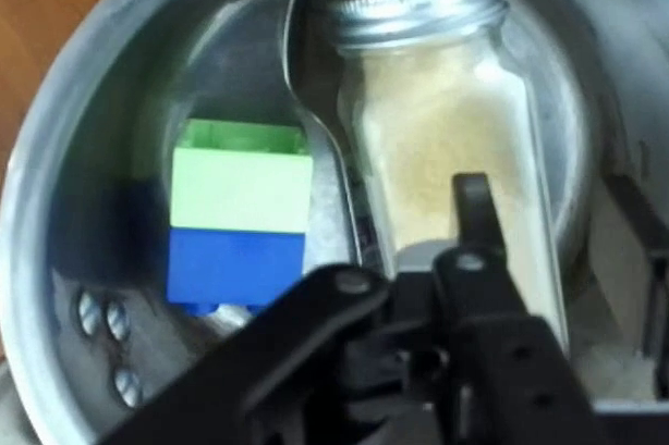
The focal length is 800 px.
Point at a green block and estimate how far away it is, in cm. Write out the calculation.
Pixel: (244, 164)
Endpoints: (172, 172), (310, 182)
Apparent size = √((310 − 172)² + (182 − 172)²) = 138 px
True size ≈ 3.1 cm
Distance = focal length × true size / apparent size = 800 × 3.1 / 138 = 18.0 cm
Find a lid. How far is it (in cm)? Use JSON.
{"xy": [447, 7], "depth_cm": 16.7}
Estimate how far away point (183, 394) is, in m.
0.10
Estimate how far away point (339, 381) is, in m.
0.12
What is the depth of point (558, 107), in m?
0.20
